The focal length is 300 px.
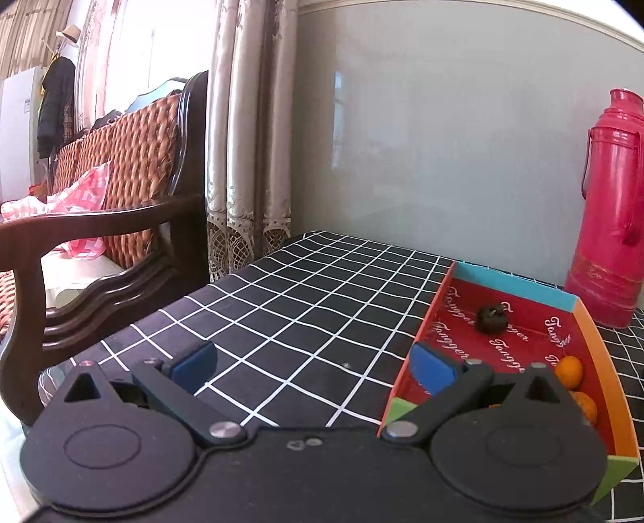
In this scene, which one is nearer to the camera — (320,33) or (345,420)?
(345,420)

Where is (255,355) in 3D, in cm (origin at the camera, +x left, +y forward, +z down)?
(5.1, 24.5, 7.1)

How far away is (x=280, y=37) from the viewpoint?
45.9cm

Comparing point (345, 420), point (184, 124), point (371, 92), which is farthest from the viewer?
point (184, 124)

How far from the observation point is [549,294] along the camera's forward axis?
0.847 ft

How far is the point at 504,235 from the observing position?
464mm

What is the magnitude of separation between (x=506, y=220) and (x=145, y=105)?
3.412ft

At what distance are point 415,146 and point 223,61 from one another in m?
0.413

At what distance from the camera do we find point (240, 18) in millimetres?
418

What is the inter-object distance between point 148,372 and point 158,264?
2.119ft

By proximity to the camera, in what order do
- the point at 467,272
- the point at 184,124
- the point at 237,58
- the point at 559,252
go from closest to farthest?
the point at 467,272, the point at 559,252, the point at 237,58, the point at 184,124

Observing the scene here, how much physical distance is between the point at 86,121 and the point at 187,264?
1415mm

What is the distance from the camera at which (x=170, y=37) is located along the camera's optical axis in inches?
32.42

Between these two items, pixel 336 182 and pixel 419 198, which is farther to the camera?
pixel 336 182

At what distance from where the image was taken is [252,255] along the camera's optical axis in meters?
0.593

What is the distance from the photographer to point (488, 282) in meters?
0.298

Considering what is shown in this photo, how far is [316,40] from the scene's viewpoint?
522 mm

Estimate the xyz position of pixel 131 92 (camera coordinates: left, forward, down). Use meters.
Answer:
(0.875, 1.034, -0.853)

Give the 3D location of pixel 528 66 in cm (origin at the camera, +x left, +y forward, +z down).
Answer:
(-37.9, 33.8, -36.7)

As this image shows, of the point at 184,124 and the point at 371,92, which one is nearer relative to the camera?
the point at 371,92

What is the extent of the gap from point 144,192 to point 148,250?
0.155 m

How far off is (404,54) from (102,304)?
788 mm

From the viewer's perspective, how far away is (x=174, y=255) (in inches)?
25.24
